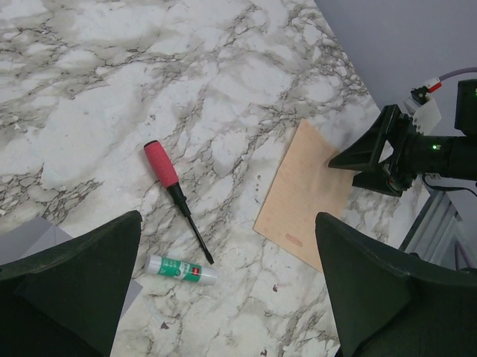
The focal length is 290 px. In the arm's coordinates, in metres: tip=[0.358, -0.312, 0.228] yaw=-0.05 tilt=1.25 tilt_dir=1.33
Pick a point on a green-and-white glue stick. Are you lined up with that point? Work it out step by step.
Green-and-white glue stick: at (161, 265)
Spot straight below the gripper: (141, 252)
Offset right in the picture ~ 0.019 m
Offset up in the picture ~ -0.014 m
Picture right, in the arm's axes = (cos(yaw), sin(yaw)) = (cos(-0.05), sin(-0.05)) = (0.999, -0.050)
Picture up, in the arm's axes = (-sin(yaw), cos(yaw)) = (0.050, 0.999)
Move = offset right * picture right + offset up * picture up = 0.019 * (0.999, -0.050) + (-0.014) * (0.050, 0.999) = (0.018, -0.015) m
New position = tip + move = (0.358, -0.312) + (0.018, -0.015) = (0.376, -0.327) m
Distance to move = sqrt(0.018**2 + (-0.015)**2) = 0.023 m
Lined up (within 0.02 m)? 0.023 >= 0.02, so no
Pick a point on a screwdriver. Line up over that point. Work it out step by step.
Screwdriver: at (156, 155)
Spot straight below the gripper: (141, 252)
Offset right in the picture ~ 0.002 m
Offset up in the picture ~ 0.107 m
Picture right, in the arm's axes = (cos(yaw), sin(yaw)) = (cos(-0.05), sin(-0.05)) = (0.999, -0.050)
Picture up, in the arm's axes = (-sin(yaw), cos(yaw)) = (0.050, 0.999)
Move = offset right * picture right + offset up * picture up = 0.002 * (0.999, -0.050) + 0.107 * (0.050, 0.999) = (0.007, 0.107) m
New position = tip + move = (0.358, -0.312) + (0.007, 0.107) = (0.365, -0.205) m
Distance to move = sqrt(0.007**2 + 0.107**2) = 0.107 m
Lined up already (within 0.02 m)? 0.107 >= 0.02, so no
